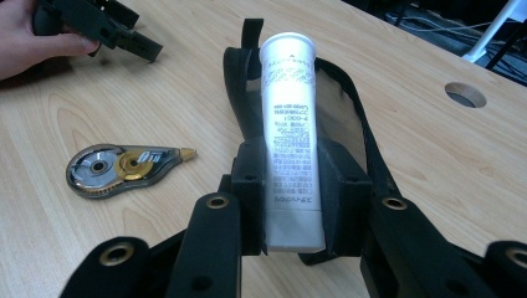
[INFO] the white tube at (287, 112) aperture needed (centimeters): 2.0
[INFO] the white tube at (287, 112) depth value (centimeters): 11.2
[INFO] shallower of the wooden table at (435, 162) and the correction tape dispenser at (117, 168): correction tape dispenser
